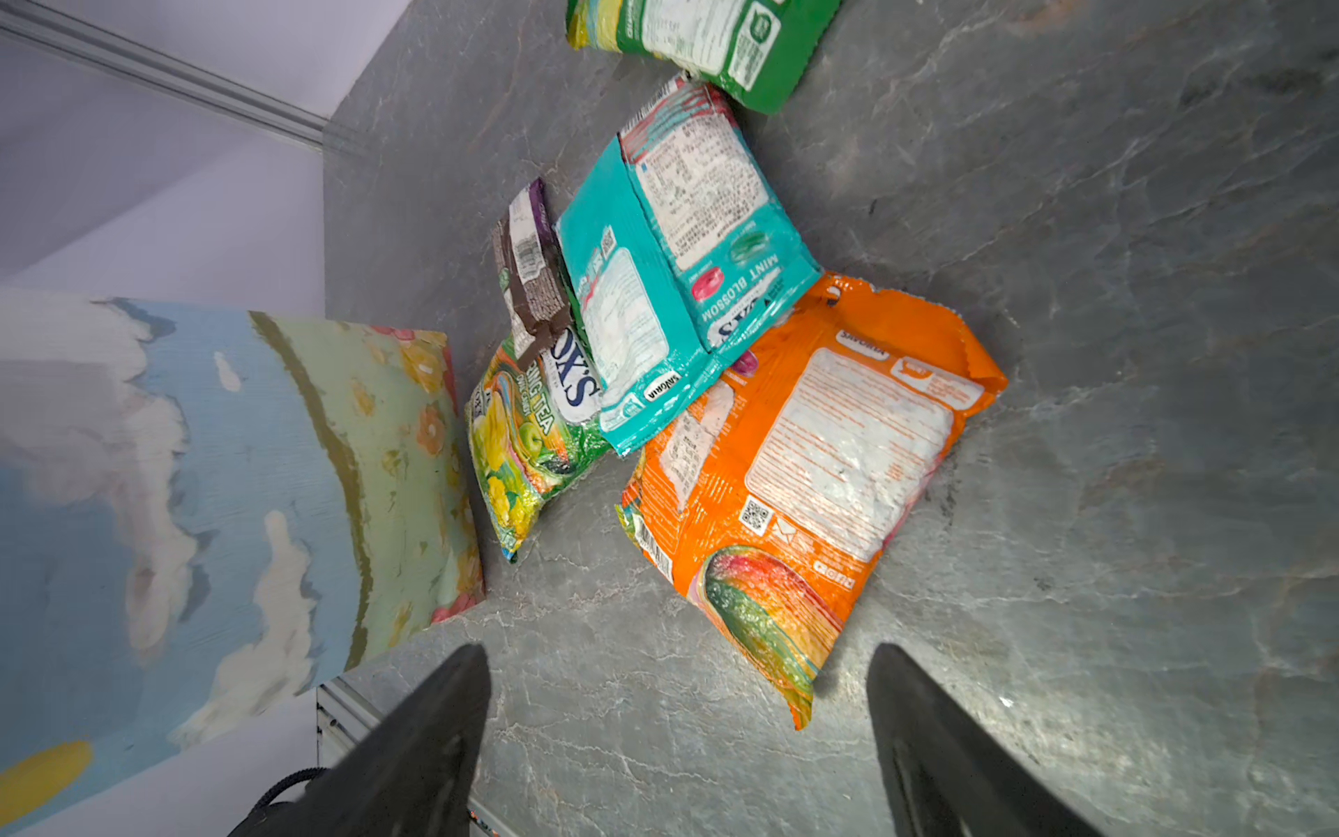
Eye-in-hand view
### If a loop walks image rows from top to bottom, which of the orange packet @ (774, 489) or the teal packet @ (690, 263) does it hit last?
the orange packet

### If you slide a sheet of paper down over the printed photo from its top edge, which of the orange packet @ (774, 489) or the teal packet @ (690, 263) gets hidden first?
the teal packet

